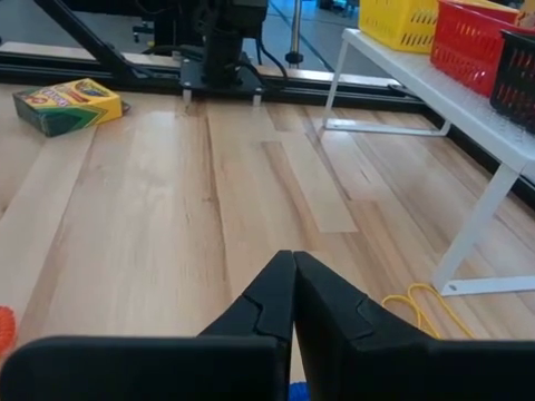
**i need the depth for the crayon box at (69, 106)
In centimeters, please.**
The camera is 41.4 cm from the crayon box at (69, 106).

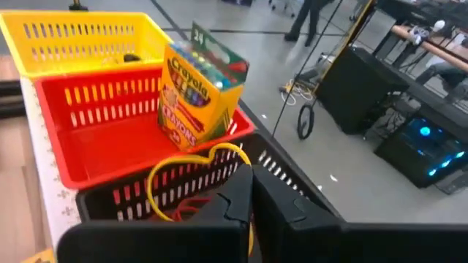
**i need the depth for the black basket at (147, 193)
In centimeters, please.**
The camera is 17.3 cm from the black basket at (147, 193).

